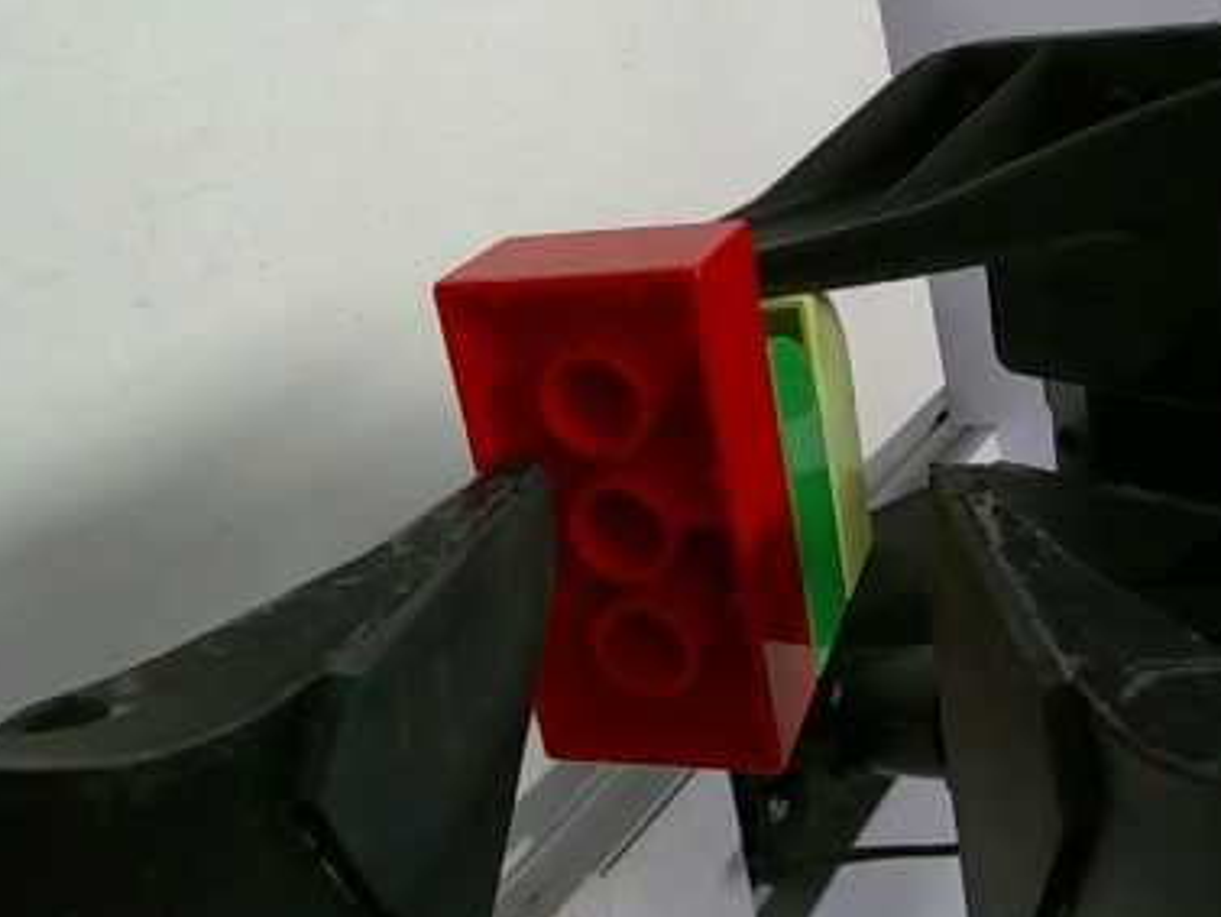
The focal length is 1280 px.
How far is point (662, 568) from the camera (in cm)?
15.2
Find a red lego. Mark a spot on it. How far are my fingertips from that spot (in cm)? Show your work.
Where the fingertips would meet: pixel (733, 489), depth: about 14.9 cm
Red lego: pixel (604, 348), depth: about 14.4 cm
Forward = object depth - fingertip depth = 14.4 - 14.9 = -0.5 cm
Right of the fingertips: about -1.4 cm
Down from the fingertips: about -1.6 cm
Straight-line distance = sqrt(forward^2 + right^2 + down^2) = sqrt((-0.5)^2 + (-1.4)^2 + (-1.6)^2) = 2.2 cm
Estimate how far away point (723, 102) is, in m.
0.58
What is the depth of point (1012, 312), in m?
0.23
